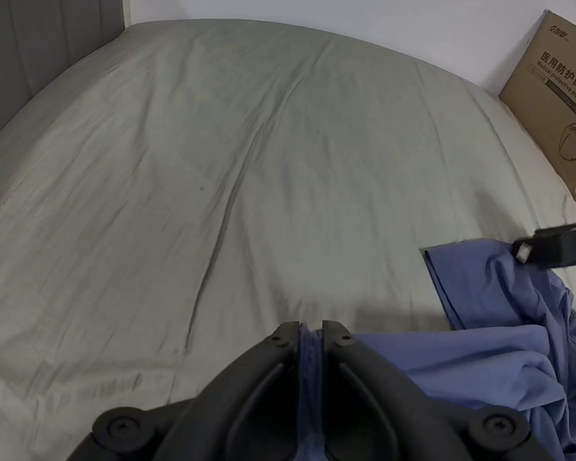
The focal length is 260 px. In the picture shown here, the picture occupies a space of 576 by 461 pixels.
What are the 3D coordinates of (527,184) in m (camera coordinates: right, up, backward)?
(0.506, 0.093, -0.379)

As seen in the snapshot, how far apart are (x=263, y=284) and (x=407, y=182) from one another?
0.728 feet

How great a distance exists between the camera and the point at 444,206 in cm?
28.9

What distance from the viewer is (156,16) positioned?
0.609 meters

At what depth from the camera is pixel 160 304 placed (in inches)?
7.29

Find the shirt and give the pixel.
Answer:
(485, 359)

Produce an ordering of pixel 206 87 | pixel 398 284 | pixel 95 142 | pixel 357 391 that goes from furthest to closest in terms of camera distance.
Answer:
pixel 206 87 > pixel 95 142 > pixel 398 284 > pixel 357 391

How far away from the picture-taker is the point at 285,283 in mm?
211

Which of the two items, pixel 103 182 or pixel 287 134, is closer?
pixel 103 182

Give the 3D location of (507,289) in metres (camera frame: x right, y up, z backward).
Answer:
(0.256, -0.073, -0.224)

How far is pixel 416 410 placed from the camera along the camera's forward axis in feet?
0.163

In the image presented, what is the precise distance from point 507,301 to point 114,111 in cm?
58.2

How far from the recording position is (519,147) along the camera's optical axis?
1.570ft

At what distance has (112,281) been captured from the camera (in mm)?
186

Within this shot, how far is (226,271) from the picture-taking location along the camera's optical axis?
0.686 feet

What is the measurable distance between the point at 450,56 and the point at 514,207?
728 mm

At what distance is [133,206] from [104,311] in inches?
4.13

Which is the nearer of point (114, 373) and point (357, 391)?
point (357, 391)
